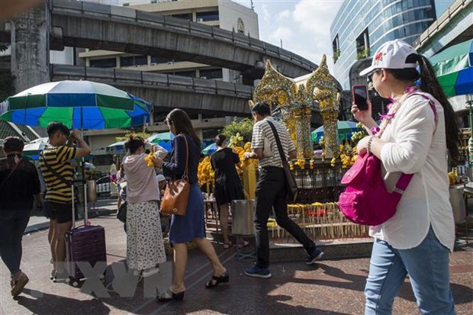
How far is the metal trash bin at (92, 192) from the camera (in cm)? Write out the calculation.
Endpoints: (91, 180), (92, 202)
Real size ≈ 40.6 cm
Size in pixels = sqrt((92 - 91)^2 + (202 - 180)^2) = 22 px
Focal length ≈ 370 px
Distance = focal length * real size / size in pixels = 370 * 40.6 / 22 = 682.8 cm
